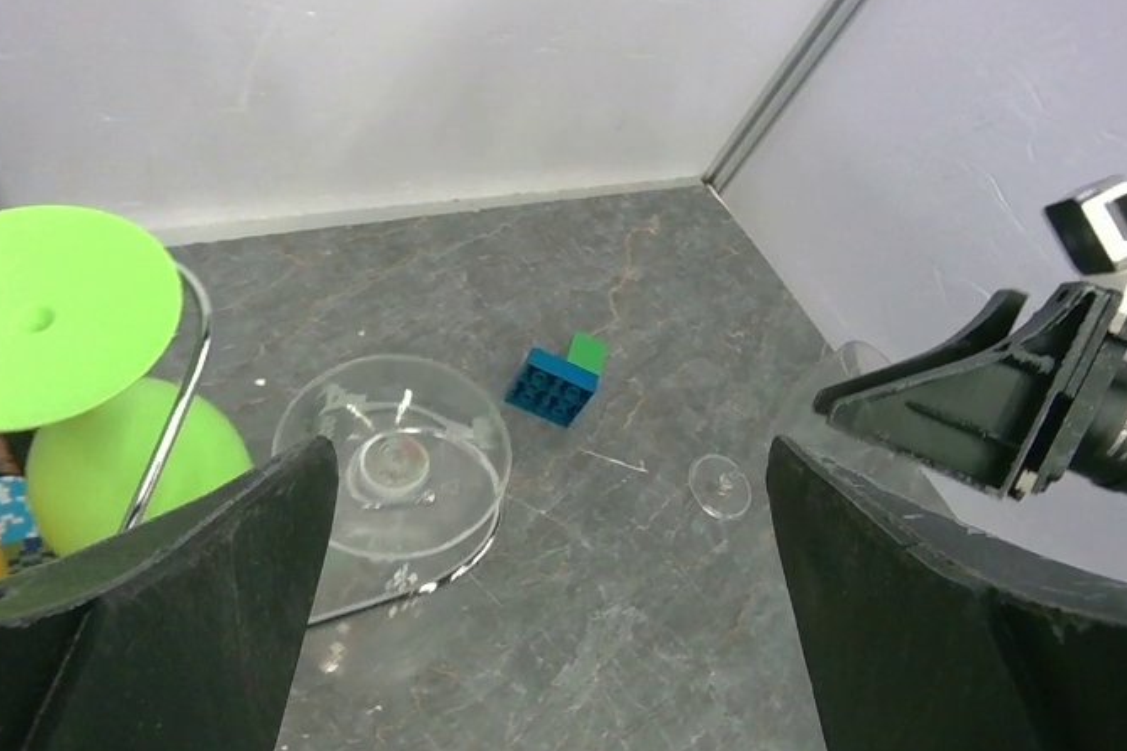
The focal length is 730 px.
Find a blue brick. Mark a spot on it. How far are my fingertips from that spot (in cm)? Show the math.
Where the fingertips would meet: pixel (556, 455), depth ≈ 14.9 cm
Blue brick: pixel (551, 391), depth ≈ 63.4 cm
Forward = object depth - fingertip depth = 63.4 - 14.9 = 48.5 cm
Right of the fingertips ≈ -1.0 cm
Down from the fingertips ≈ 0.5 cm
Distance = √(forward² + right² + down²) = √(48.5² + (-1.0)² + 0.5²) = 48.5 cm
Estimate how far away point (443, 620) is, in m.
0.530
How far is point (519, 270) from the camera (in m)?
0.759
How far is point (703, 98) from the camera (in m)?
0.862
